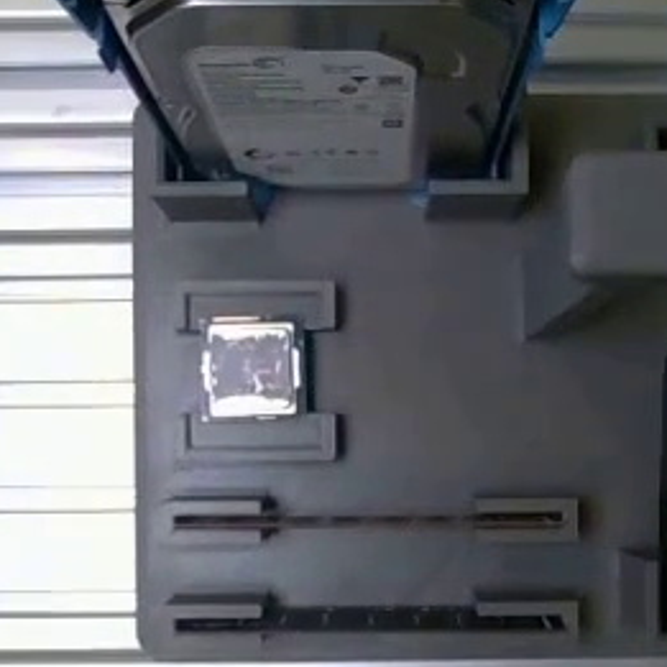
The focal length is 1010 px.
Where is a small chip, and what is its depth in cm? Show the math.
Pixel: (251, 353)
Edges: (203, 370), (302, 370)
Span in the image = 302 - 203 = 99 px
Actual span: about 3.5 cm
Distance = focal length * actual span / span in the image = 1010 * 3.5 / 99 = 35.7 cm
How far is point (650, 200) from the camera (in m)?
0.233
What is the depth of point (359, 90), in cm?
27.4
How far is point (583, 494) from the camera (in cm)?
37.0
